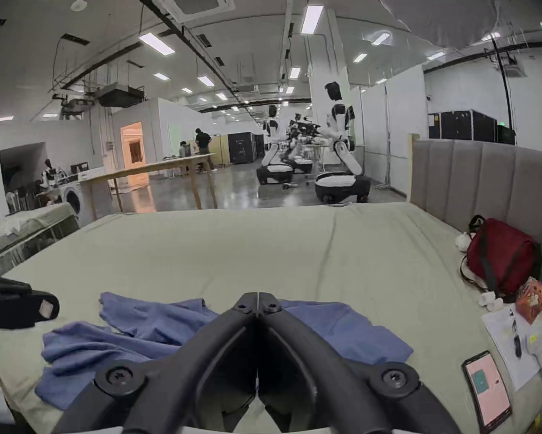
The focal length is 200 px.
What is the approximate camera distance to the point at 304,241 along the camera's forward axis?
66.6cm

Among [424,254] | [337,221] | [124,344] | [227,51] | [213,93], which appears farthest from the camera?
[213,93]

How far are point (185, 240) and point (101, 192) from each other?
2.538 m

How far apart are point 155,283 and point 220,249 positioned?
0.240 m

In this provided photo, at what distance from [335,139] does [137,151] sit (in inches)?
284.02

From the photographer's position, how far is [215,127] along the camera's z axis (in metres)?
7.576

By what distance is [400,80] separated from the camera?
1.990 m

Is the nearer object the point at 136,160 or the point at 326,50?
the point at 326,50

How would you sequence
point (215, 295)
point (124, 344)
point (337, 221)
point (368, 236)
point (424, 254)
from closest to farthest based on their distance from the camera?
point (124, 344)
point (215, 295)
point (424, 254)
point (368, 236)
point (337, 221)

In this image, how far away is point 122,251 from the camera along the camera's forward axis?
63.6 centimetres

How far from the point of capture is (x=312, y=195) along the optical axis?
2.964m

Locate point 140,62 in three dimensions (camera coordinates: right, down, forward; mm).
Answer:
(-4990, -6003, 5090)

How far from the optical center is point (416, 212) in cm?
81.0

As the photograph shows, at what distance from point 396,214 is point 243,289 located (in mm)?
763

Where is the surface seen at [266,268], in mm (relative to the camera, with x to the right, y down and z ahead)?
(-12, 140, 530)

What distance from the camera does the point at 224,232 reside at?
779 millimetres

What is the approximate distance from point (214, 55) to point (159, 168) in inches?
296.04

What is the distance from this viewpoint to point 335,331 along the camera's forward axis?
1.017 ft

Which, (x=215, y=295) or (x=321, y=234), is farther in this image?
(x=321, y=234)

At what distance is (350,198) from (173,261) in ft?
7.301

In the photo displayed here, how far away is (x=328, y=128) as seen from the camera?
212.8 cm

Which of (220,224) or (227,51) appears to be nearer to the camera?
(220,224)

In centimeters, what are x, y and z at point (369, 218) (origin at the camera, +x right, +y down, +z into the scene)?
(43.0, 0.8, 80.8)
